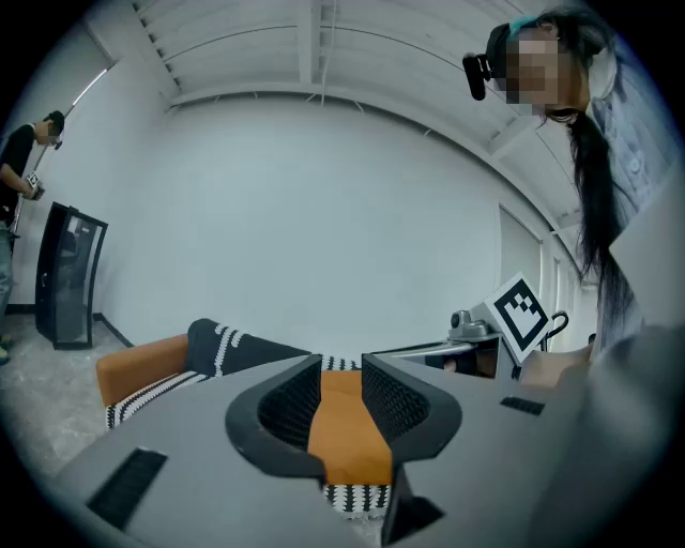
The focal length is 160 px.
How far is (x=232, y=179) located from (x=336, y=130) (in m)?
0.879

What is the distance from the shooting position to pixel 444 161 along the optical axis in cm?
110.3

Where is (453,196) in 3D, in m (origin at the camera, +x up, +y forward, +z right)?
(0.620, 1.070, 0.878)

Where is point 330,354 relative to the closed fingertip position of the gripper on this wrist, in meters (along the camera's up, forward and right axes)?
(-0.410, 0.755, -0.081)

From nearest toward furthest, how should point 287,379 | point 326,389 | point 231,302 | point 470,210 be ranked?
1. point 287,379
2. point 326,389
3. point 231,302
4. point 470,210

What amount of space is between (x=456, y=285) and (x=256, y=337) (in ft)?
4.333

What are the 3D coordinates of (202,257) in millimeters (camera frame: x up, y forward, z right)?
(107, 844, -900)

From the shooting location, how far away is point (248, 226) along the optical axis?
901mm

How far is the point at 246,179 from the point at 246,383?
4.213 feet

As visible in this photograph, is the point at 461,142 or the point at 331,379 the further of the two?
the point at 461,142

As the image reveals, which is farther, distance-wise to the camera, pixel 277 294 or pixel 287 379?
pixel 277 294

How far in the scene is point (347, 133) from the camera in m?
1.039

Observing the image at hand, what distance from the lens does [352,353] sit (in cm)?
88.1

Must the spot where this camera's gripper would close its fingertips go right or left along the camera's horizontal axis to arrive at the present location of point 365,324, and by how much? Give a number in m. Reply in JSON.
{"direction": "right", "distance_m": 0.123}

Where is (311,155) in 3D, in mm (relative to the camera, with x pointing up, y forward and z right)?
(844, 990, -221)

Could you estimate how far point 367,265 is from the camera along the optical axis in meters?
0.949

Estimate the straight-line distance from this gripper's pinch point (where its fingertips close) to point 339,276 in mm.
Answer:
817

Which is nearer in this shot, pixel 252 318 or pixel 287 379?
pixel 287 379

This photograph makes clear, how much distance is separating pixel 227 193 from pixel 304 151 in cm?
62.0

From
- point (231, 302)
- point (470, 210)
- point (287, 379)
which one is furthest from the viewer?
point (470, 210)

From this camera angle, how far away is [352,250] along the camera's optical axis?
3.113 feet

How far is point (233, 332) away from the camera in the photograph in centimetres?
76.8

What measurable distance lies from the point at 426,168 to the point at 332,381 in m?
1.558

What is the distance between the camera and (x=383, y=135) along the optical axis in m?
1.068

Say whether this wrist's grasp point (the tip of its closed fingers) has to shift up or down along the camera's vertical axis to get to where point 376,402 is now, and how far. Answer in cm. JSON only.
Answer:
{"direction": "down", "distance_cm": 3.3}

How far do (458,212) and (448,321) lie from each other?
83.4cm

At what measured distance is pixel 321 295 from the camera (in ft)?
2.957
